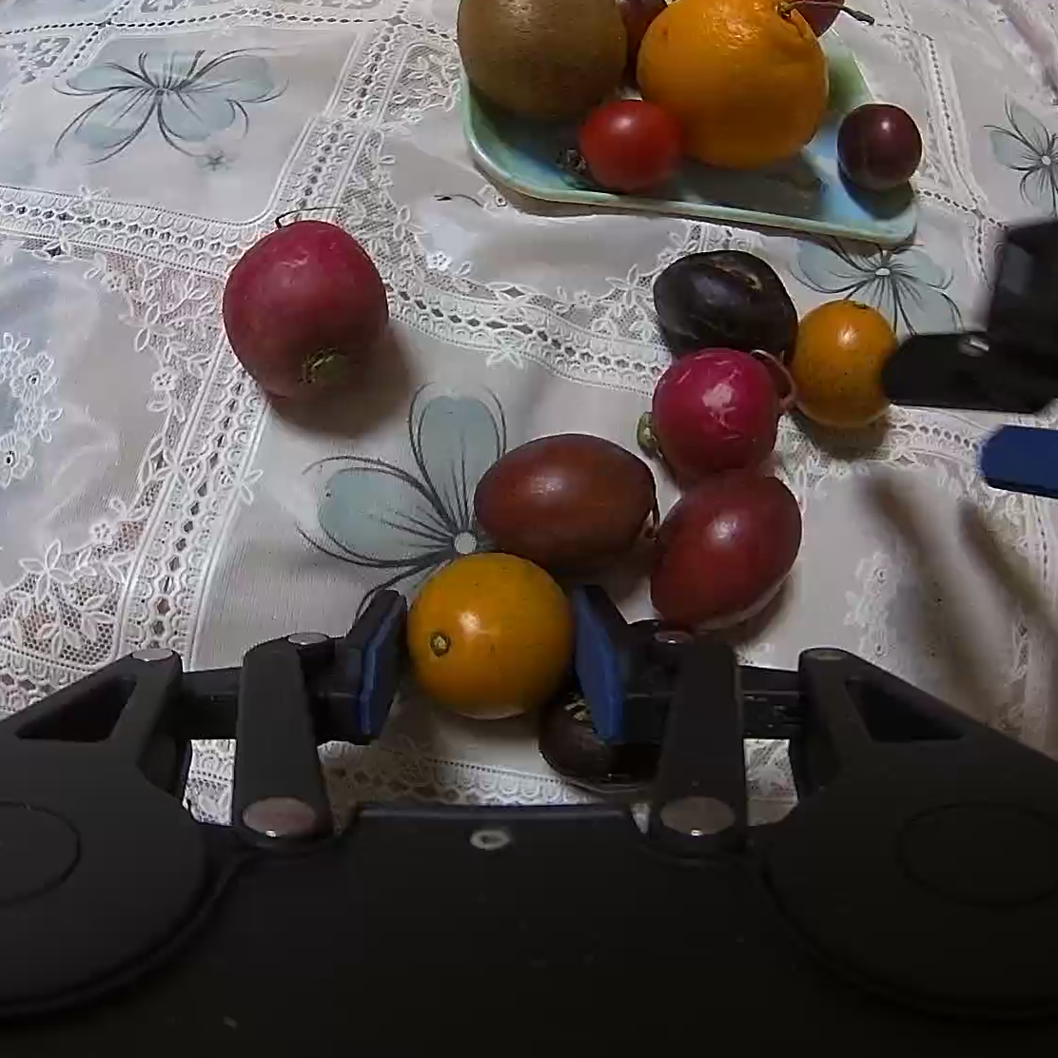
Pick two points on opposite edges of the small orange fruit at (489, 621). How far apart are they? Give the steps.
Actual span ≈ 3.4 cm
Edge pixels: (489, 553), (489, 719)
Span in pixels = 719 - 553 = 166 px
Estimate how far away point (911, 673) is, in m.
0.17
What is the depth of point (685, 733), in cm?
7.6
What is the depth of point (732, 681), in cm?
8.8
